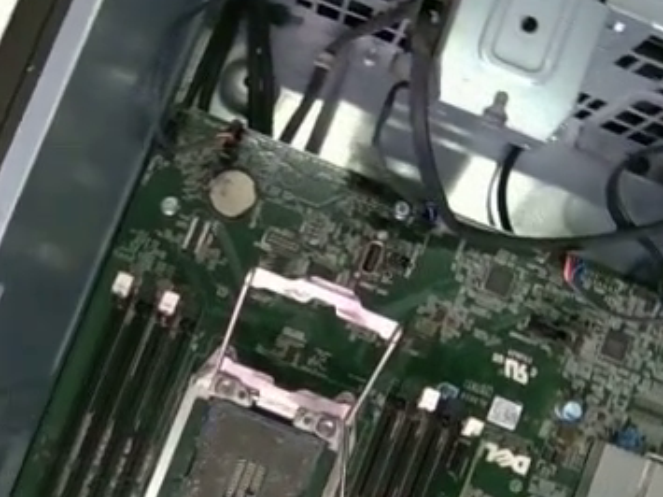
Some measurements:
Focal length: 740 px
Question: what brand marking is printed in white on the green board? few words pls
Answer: DELL

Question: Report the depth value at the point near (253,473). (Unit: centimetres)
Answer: Its depth is about 31 centimeters.

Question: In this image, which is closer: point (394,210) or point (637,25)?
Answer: The closer one is point (637,25).

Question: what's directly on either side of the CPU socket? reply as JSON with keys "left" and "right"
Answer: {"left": "memory slots", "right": "memory slots"}

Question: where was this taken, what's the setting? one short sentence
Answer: It's the inside of an open metal computer case with a green motherboard and black cables.

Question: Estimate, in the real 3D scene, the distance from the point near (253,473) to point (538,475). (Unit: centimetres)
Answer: Somewhere around 12 centimeters.

